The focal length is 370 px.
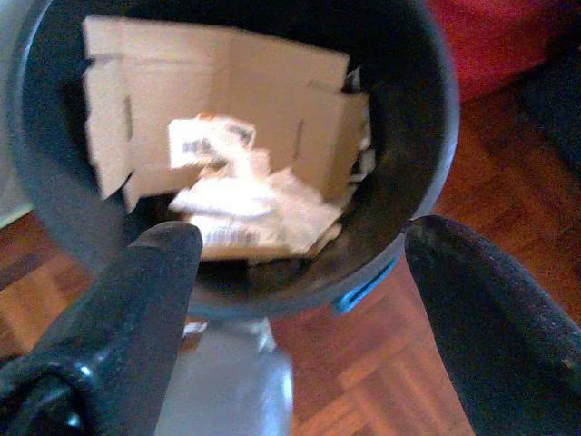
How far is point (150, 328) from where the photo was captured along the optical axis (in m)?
0.065

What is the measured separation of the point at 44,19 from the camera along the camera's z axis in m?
0.249

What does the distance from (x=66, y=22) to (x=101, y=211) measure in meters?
0.141

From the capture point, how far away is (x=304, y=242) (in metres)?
0.334

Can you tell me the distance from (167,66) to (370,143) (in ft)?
0.661

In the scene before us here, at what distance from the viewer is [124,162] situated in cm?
32.1

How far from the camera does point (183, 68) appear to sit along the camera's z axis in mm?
324

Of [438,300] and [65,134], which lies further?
[65,134]

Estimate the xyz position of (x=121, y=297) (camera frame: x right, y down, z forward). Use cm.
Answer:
(-2.8, 1.4, 6.2)

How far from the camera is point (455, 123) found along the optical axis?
25.8 cm

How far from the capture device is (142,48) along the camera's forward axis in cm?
30.0

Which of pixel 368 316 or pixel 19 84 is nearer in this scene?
pixel 19 84

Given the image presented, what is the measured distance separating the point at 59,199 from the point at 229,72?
184 mm

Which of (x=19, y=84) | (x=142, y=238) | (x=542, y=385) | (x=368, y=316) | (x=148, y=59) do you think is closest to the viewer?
(x=542, y=385)

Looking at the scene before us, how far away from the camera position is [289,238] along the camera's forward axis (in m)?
0.335

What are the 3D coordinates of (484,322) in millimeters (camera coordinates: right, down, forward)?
(37, 20, 69)

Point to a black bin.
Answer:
[418,146]

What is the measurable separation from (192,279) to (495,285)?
7.0 cm
